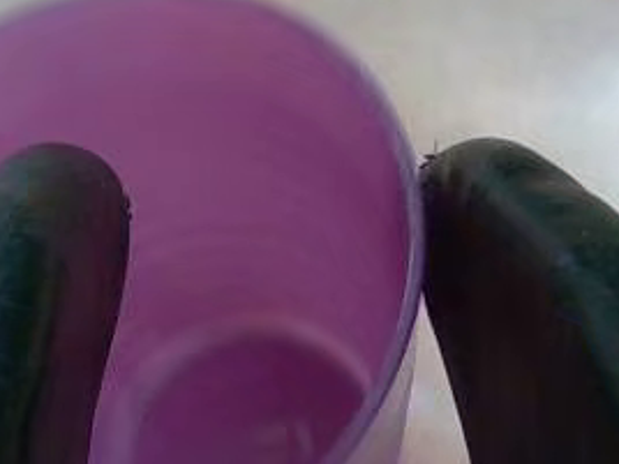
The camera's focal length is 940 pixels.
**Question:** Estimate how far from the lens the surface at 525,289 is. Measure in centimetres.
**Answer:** 7.6 centimetres

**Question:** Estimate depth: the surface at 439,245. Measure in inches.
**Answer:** 3.9 inches

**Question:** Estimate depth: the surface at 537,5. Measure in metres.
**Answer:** 0.213 metres

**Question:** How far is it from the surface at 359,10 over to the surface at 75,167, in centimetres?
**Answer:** 14.5 centimetres

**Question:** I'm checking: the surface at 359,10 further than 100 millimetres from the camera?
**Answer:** Yes

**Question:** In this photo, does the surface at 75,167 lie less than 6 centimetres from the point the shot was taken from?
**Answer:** No

